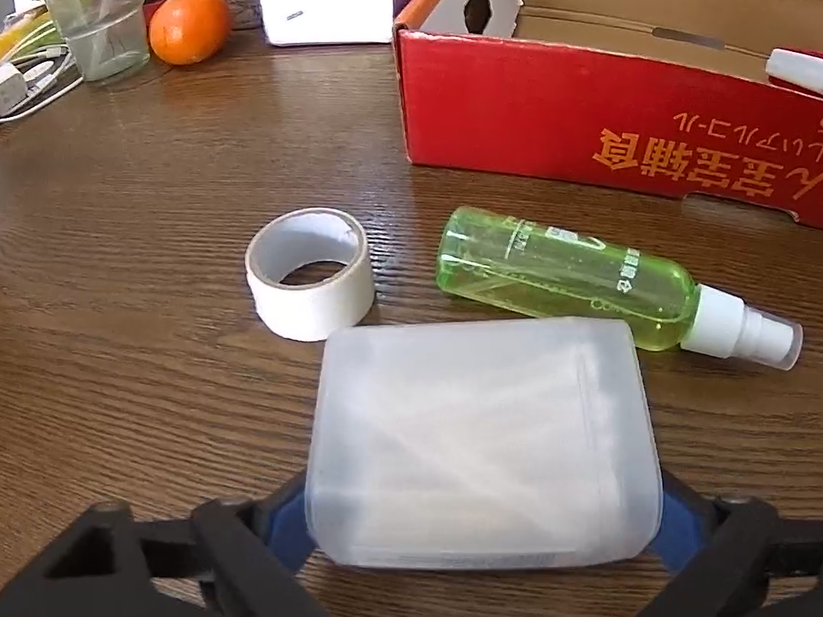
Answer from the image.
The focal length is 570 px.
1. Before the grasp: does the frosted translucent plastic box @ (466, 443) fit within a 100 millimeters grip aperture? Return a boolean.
true
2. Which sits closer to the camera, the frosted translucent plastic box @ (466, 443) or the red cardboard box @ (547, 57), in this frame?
the frosted translucent plastic box
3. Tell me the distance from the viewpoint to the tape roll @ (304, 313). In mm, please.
around 187 millimeters
